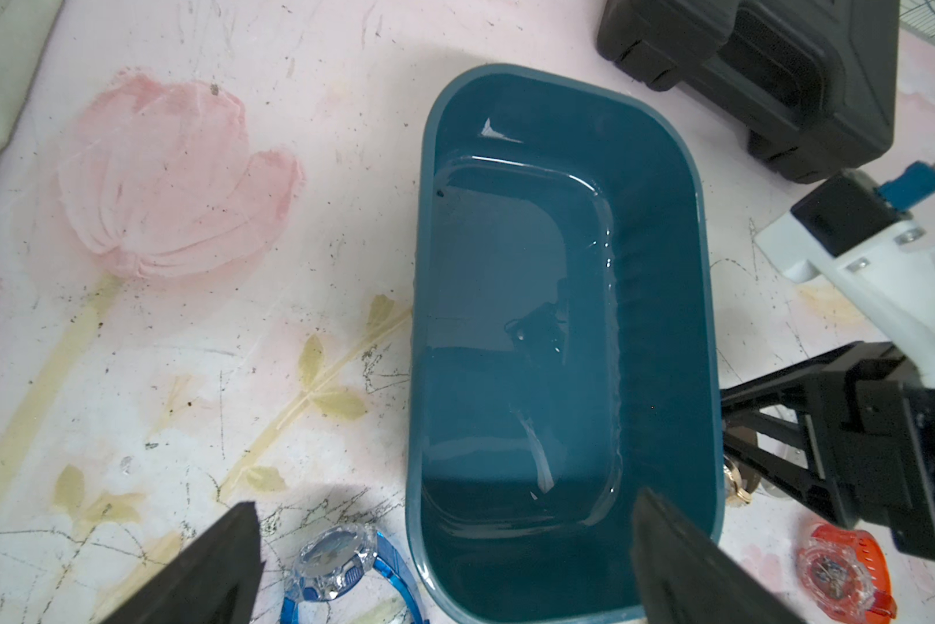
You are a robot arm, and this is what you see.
pre-approach gripper alignment for the blue watch: Left: 5cm, down: 9cm
axial distance tip to the blue watch: 5cm
